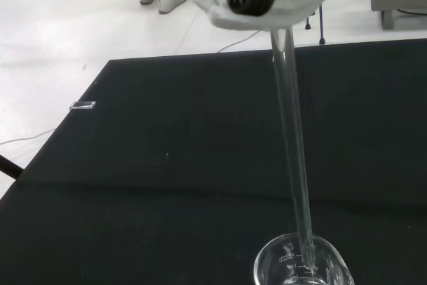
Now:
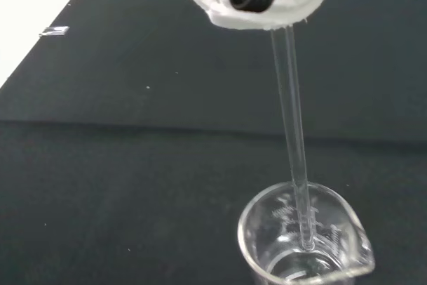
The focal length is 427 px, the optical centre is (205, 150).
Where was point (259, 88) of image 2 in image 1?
[262, 156]
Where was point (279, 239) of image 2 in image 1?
[284, 282]
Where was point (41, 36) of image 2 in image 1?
[71, 109]
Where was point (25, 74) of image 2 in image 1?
[59, 142]
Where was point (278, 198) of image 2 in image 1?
[283, 247]
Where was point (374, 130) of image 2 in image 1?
[358, 193]
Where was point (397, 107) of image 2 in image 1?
[377, 175]
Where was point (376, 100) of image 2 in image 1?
[359, 169]
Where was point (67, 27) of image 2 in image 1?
[95, 102]
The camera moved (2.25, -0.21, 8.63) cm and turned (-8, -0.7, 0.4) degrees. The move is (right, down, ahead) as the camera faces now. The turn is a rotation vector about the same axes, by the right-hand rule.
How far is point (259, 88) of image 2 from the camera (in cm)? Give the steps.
Same point in image 1: (262, 156)
Lens distortion: small
Corrected for the turn = (262, 156) rotated by (8, 0.7, -0.4) degrees = (268, 96)
Parallax in x = 268 - 259 = 9 px, too small to triangulate
Depth by eye ≈ 47.5 cm
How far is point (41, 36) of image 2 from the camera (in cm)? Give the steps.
Same point in image 1: (71, 109)
Lens distortion: small
Corrected for the turn = (71, 109) rotated by (8, 0.7, -0.4) degrees = (73, 49)
Parallax in x = 73 - 41 = 32 px
Pixels from centre = 73 - 205 = -132 px
Depth = (focal length * move right - pixels from centre * move ahead) / parallax = (427 * 2.25 - (-132) * 8.63) / 32 = (960.75 - (-1139.16)) / 32 = 2099.91 / 32 = 65.6 cm
